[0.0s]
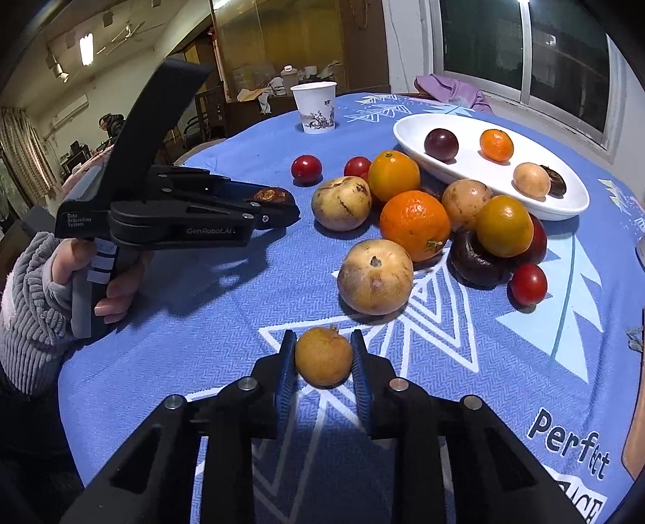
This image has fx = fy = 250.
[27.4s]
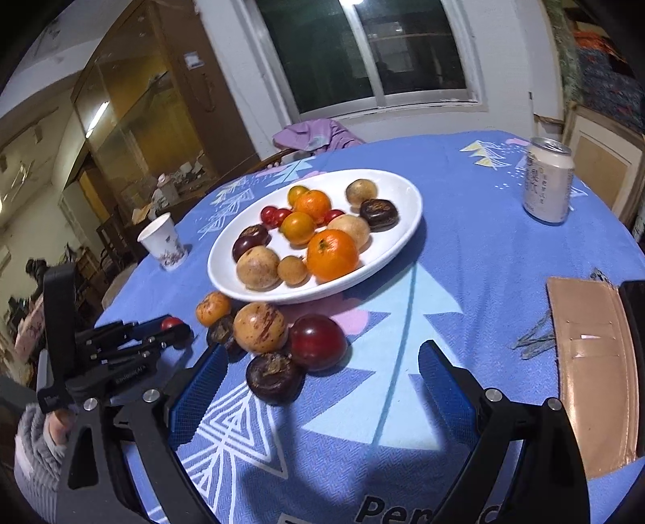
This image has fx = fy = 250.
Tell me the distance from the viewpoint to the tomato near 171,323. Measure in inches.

about 9 in

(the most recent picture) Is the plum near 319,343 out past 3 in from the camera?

yep

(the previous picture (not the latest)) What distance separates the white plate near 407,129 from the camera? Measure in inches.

about 10 in

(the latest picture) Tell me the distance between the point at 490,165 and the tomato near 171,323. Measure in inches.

about 20 in

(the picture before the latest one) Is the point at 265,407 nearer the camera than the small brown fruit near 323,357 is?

yep

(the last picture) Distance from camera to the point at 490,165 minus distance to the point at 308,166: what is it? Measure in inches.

about -8 in

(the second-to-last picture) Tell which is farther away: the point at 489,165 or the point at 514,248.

the point at 489,165

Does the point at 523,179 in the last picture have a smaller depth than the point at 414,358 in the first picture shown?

nope

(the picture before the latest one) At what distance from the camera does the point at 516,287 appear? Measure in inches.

about 5 in

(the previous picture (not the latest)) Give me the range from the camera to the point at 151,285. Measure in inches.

about 7 in

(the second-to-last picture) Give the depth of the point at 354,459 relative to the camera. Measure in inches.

about 3 in

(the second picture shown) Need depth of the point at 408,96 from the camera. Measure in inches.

about 41 in

